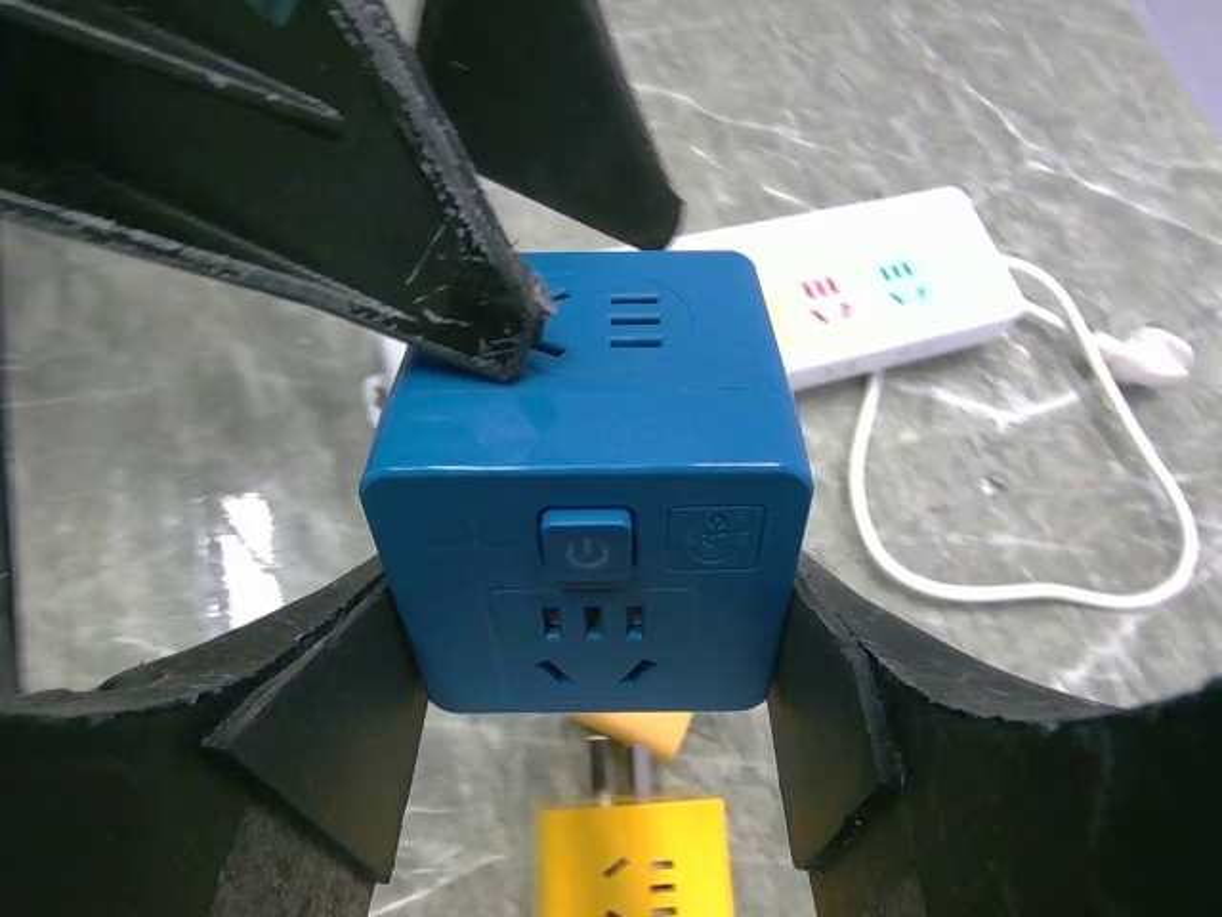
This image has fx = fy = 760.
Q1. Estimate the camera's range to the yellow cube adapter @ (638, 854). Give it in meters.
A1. 0.229m

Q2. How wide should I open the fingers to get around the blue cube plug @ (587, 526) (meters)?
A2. 0.057m

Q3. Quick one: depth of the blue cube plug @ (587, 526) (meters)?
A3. 0.096m

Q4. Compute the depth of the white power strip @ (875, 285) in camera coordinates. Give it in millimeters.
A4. 354mm

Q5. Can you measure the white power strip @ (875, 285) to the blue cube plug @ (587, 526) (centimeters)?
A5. 29.9cm

